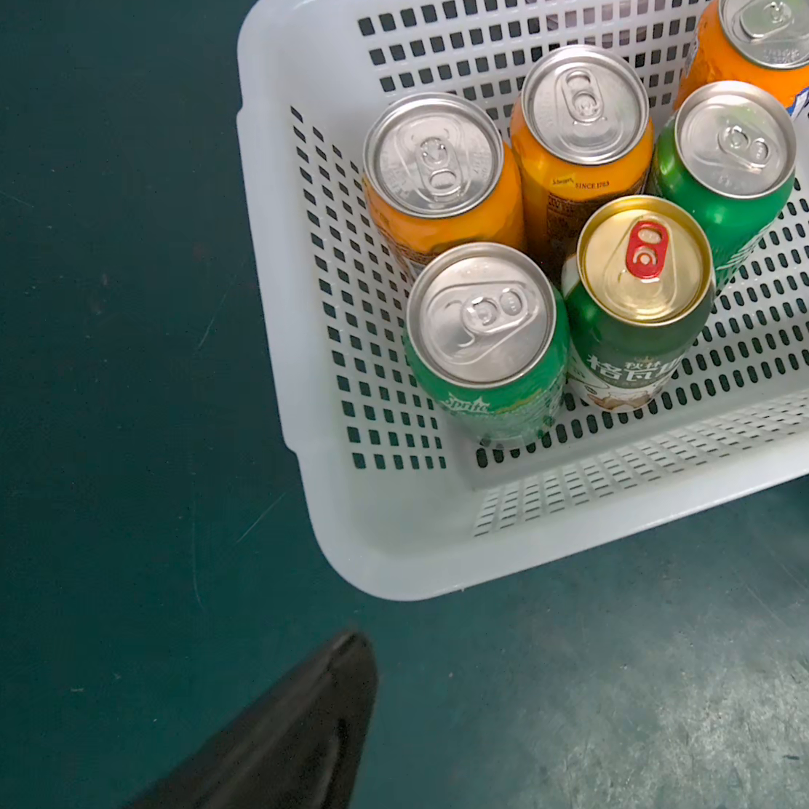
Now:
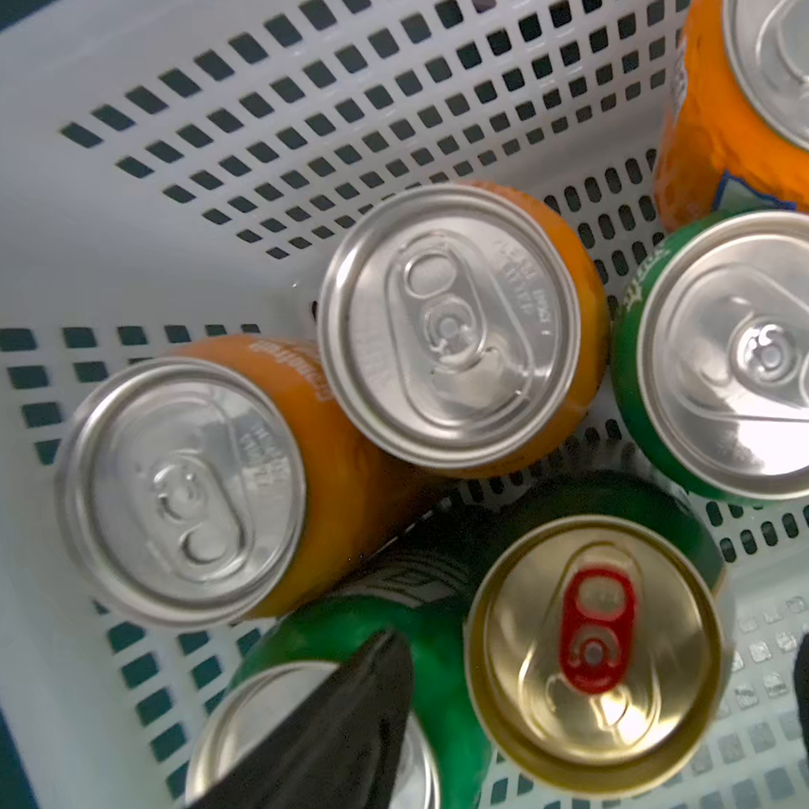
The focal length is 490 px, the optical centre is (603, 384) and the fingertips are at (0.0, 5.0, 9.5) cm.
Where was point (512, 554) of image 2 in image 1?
[606, 210]
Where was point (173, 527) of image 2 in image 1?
[427, 167]
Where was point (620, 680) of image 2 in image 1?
[657, 274]
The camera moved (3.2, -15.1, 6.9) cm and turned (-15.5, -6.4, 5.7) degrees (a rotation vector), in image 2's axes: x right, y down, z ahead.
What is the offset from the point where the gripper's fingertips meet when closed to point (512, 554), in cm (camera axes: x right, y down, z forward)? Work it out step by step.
Match in image 1: (606, 210)
Lens distortion: small
With the camera's turn undone = (606, 210) rotated by (15.5, 6.4, -5.7) degrees = (638, 37)
Parallax in y = 37 - 554 = -517 px
Pixels from centre = 37 - 384 = -347 px
Depth = (focal length * move down - pixels from centre * move ahead) / parallax = (490 * (-15.1) - (-347) * 6.9) / (-517) = (-7399 - (-2394.3)) / (-517) = -5004.7 / (-517) = 9.7 cm
Right of the camera ~ -1.8 cm
Down from the camera ~ 3.1 cm
From the fingertips = (right, down, depth) - fingertips = (-1.8, 3.1, 9.7) - (0.0, 5.0, 9.5) = (-1.8, -1.9, 0.2) cm
Between the fingers? maybe
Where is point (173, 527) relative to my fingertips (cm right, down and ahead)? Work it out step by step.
Match in image 1: (427, 167)
Lens distortion: small
With the camera's turn undone = (427, 167) rotated by (15.5, 6.4, -5.7) degrees = (432, 15)
Parallax in y = 15 - 527 = -512 px
Pixels from centre = 15 - 384 = -369 px
Depth = (focal length * move down - pixels from centre * move ahead) / parallax = (490 * (-15.1) - (-369) * 6.9) / (-512) = (-7399 - (-2546.1)) / (-512) = -4852.9 / (-512) = 9.5 cm
Right of the camera ~ -8.3 cm
Down from the camera ~ 2.6 cm
From the fingertips = (right, down, depth) - fingertips = (-8.3, 2.6, 9.5) - (0.0, 5.0, 9.5) = (-8.3, -2.4, 0.0) cm
Between the fingers? no
